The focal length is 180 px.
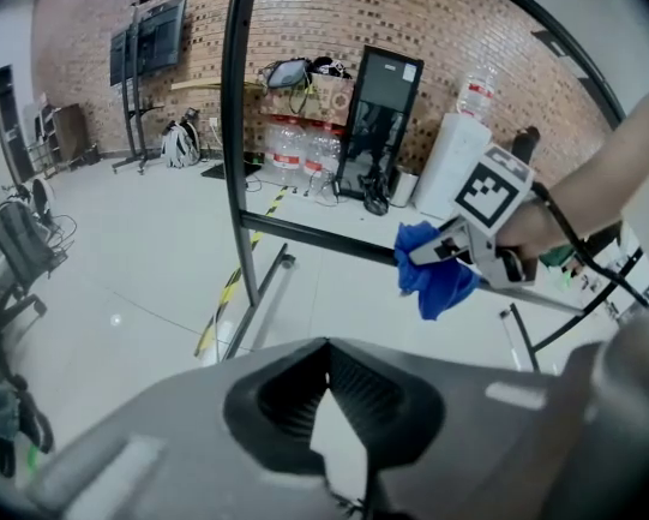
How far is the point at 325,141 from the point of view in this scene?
992 millimetres

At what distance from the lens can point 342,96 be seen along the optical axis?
817mm

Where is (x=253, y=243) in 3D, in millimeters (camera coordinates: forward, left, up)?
(759, 310, 73)

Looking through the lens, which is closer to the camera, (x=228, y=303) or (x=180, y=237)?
(x=228, y=303)

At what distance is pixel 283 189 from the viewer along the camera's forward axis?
116.8 centimetres

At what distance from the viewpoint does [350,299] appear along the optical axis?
64.8 centimetres

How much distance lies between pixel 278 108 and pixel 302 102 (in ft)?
0.51

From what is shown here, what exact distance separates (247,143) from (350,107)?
988mm

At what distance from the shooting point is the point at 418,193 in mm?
1337

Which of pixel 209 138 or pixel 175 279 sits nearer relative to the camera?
pixel 175 279

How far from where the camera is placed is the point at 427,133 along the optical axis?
1.16 meters

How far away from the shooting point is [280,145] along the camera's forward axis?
102.5cm

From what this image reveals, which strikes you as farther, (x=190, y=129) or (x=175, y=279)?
(x=190, y=129)

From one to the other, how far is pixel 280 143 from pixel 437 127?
4.046 ft

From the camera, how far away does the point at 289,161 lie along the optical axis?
1071 millimetres

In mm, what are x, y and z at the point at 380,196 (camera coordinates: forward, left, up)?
(1098, -363, 406)

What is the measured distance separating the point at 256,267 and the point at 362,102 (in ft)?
3.48
